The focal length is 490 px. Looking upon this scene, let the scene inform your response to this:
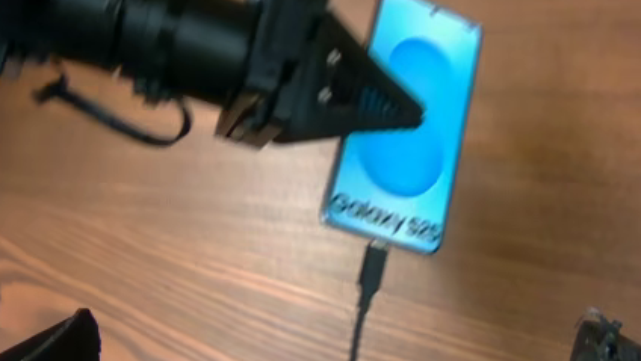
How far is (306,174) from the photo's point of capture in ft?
1.513

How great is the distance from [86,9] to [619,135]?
0.349m

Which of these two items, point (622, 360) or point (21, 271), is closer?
point (622, 360)

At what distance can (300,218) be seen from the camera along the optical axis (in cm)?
45.0

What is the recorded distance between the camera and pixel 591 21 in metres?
0.381

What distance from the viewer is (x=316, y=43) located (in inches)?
9.02

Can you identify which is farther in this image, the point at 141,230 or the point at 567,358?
the point at 141,230

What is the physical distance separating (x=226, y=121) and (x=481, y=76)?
0.818 ft

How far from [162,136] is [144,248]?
12.9 cm

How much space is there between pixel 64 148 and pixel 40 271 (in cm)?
15.7

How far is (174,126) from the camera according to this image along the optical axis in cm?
56.2

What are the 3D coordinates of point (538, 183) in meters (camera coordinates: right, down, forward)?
(0.165, 0.002, 0.364)

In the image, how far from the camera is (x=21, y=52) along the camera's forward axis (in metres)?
0.218

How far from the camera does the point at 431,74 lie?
0.936 ft

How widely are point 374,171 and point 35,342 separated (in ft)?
0.658

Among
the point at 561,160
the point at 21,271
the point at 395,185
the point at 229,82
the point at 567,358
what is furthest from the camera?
the point at 21,271

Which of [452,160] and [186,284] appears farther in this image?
[186,284]

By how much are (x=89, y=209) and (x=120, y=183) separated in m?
0.051

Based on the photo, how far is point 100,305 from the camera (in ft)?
1.743

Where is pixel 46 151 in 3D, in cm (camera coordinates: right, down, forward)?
(-36.4, -3.9, 65.8)

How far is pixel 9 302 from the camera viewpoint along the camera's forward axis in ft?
1.965

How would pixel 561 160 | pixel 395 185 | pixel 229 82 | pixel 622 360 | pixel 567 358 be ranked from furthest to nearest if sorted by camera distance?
1. pixel 561 160
2. pixel 567 358
3. pixel 395 185
4. pixel 229 82
5. pixel 622 360

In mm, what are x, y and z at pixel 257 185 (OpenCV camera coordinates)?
(-61, 4, 483)
